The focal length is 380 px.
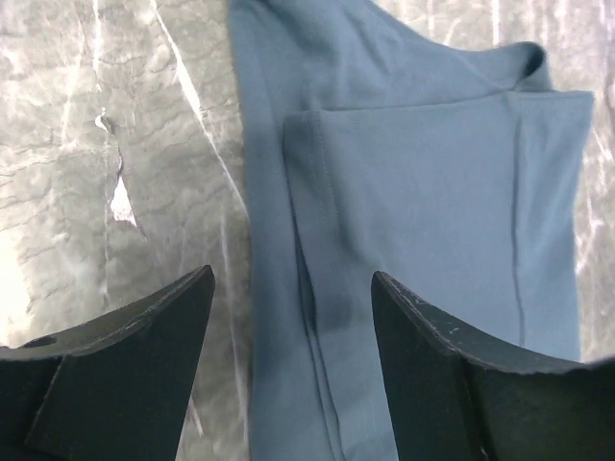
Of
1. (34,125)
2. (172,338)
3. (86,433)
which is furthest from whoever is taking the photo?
(34,125)

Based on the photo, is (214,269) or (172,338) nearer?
(172,338)

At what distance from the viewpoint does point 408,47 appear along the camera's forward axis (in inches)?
8.76

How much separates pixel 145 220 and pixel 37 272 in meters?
0.041

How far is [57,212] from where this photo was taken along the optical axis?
0.449 feet

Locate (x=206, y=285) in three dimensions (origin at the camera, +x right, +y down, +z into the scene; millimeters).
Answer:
(-37, 20, 139)

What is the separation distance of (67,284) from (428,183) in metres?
0.190

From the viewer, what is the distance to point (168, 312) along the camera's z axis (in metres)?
0.102

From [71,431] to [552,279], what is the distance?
1.041ft

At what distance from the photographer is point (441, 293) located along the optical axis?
0.747 feet

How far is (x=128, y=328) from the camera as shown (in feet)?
0.279

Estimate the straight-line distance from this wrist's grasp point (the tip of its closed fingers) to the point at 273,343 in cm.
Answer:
4.3

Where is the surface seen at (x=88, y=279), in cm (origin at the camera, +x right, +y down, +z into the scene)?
(-8.2, 1.8, 14.1)

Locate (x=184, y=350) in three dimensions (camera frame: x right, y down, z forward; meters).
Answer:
(-0.037, 0.036, 0.115)

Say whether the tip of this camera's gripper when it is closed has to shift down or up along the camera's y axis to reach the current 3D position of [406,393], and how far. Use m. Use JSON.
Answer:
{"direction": "down", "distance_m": 0.024}

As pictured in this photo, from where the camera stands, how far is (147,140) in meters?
0.153

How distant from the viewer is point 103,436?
0.073 m

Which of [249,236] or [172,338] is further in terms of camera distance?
[249,236]

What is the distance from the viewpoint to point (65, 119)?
139mm

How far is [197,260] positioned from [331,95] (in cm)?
10.8

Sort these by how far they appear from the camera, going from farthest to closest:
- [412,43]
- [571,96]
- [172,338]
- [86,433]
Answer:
[571,96] → [412,43] → [172,338] → [86,433]

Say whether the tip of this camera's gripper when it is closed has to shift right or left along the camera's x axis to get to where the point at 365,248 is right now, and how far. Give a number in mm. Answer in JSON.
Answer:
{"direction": "right", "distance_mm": 38}

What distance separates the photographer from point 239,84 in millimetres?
171

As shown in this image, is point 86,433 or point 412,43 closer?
point 86,433

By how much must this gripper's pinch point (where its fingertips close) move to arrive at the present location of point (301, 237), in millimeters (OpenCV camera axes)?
(4, -15, 32)

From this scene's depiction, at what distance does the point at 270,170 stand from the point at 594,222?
0.992 feet
